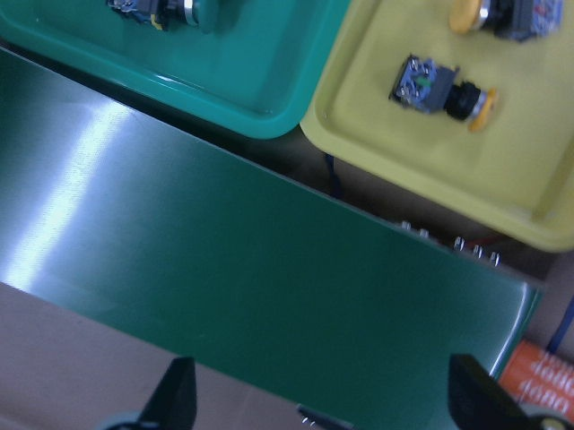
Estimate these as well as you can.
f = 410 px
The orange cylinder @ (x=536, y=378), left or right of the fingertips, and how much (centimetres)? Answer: 18.6 centimeters to the right.
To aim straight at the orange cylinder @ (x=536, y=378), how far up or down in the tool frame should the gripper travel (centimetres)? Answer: 8.8 centimeters down.
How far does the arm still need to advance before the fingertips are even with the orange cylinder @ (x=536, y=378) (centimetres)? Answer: 16.3 centimeters.
